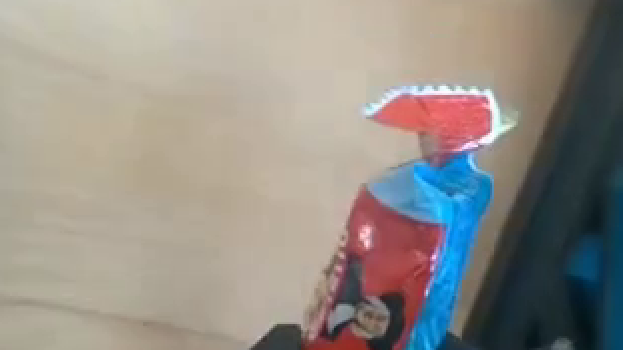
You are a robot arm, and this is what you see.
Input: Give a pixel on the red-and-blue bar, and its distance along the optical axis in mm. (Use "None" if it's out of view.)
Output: (386,310), 85 millimetres
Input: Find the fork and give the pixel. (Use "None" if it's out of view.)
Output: None
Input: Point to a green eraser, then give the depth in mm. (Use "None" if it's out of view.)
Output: None
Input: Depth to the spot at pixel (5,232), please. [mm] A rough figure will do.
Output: Approx. 115 millimetres
